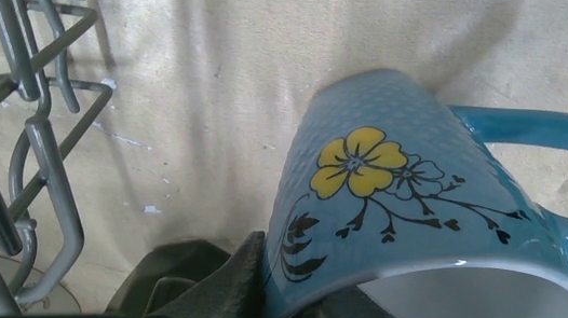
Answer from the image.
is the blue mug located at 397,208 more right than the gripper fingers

Yes

